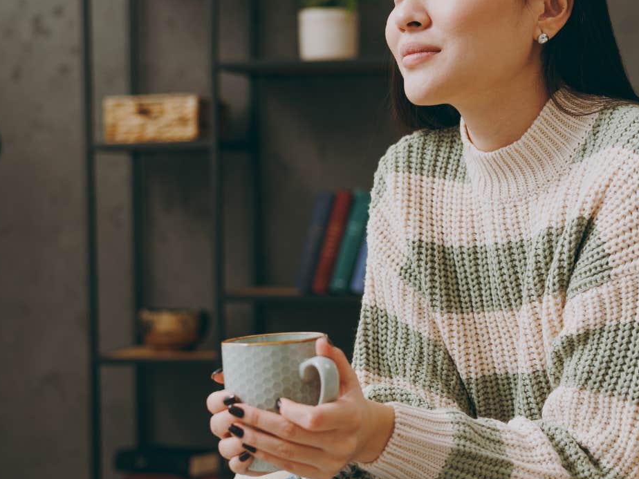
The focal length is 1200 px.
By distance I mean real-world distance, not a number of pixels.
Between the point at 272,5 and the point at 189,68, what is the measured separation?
10.7 inches

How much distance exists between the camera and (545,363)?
1217 millimetres

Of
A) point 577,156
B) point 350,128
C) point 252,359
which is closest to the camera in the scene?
point 252,359

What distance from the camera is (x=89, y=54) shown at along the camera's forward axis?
9.71 feet

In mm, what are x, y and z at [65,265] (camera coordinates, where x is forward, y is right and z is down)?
(3236, -675, 70)

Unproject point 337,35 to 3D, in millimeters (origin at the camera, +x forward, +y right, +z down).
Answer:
(2838, 44, -483)

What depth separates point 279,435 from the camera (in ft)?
3.05

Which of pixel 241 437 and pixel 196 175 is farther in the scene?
pixel 196 175

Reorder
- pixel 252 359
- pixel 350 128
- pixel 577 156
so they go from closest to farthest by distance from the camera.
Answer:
pixel 252 359, pixel 577 156, pixel 350 128

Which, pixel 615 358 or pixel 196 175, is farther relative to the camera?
pixel 196 175

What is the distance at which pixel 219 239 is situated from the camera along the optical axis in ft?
9.38

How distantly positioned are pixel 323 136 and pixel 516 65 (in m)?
1.84

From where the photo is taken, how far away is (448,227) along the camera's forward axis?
4.30ft

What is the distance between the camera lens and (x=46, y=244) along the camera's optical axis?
324cm

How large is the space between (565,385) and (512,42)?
361mm

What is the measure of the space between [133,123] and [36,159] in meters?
0.43

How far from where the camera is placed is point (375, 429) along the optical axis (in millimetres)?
990

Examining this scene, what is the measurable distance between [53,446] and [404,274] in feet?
7.09

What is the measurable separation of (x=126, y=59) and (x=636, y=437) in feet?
7.74

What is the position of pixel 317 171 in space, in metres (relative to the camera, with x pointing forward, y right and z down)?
(3.08, 0.00, -0.18)

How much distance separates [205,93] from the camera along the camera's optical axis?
3.15 m

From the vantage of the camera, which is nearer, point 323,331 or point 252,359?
point 252,359

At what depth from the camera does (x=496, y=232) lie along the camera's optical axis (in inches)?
49.8
